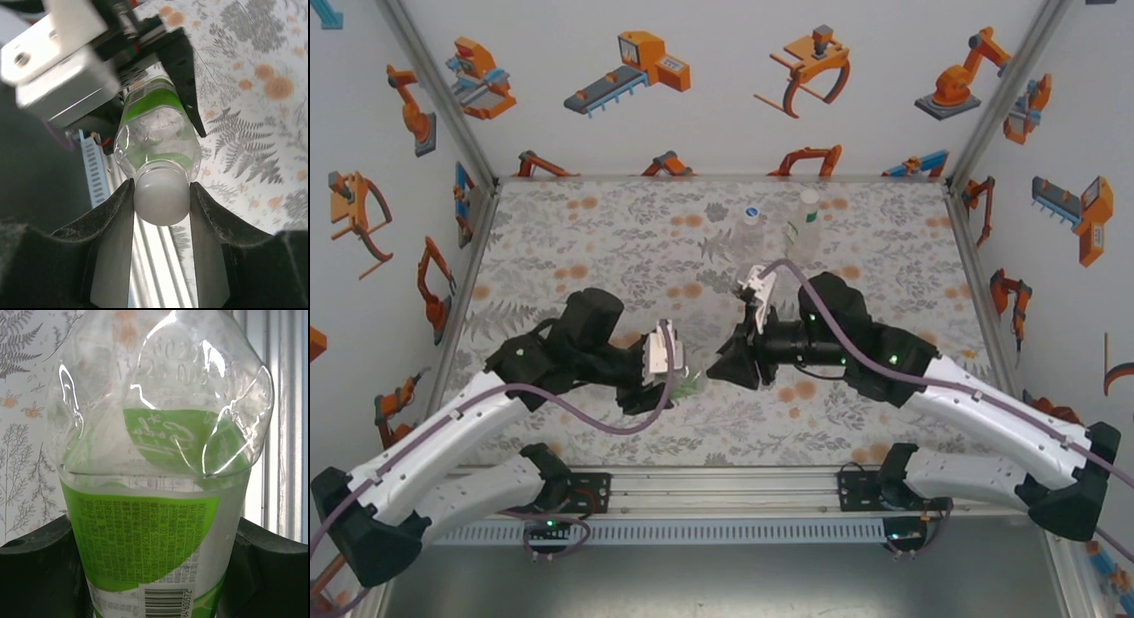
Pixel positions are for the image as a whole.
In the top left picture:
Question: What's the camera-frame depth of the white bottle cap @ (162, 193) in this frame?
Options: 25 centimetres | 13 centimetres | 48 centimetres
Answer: 13 centimetres

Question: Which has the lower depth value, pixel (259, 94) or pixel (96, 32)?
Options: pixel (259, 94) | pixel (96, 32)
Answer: pixel (96, 32)

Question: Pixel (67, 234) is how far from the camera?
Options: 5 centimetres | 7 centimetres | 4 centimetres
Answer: 7 centimetres

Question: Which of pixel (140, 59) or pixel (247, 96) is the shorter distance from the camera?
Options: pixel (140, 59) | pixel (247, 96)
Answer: pixel (140, 59)

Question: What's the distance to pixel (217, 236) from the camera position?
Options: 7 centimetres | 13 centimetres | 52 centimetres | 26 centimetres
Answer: 7 centimetres

